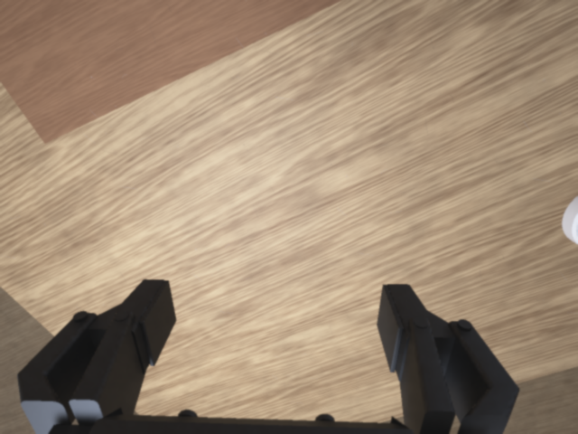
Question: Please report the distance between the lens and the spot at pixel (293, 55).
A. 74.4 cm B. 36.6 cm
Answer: B

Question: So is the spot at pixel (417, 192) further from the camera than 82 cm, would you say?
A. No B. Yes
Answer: A

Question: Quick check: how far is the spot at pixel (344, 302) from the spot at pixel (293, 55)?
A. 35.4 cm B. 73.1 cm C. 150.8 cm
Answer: A

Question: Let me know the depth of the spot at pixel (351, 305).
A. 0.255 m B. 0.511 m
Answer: B

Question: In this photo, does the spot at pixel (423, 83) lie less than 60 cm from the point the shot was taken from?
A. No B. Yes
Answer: B

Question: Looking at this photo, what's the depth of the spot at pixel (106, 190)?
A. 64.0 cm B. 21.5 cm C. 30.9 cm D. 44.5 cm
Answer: D

